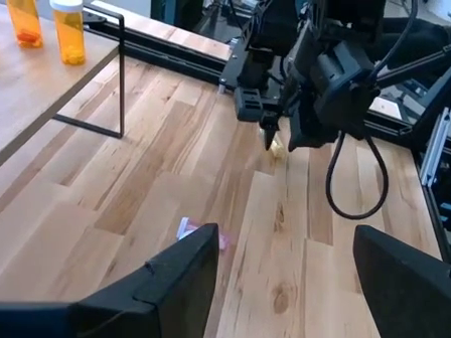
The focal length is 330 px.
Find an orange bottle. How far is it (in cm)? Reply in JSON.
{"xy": [31, 33], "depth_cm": 32.7}
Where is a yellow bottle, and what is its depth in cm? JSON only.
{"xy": [69, 29], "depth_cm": 30.9}
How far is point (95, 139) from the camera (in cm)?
46.8
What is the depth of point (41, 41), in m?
0.337
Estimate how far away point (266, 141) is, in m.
0.552
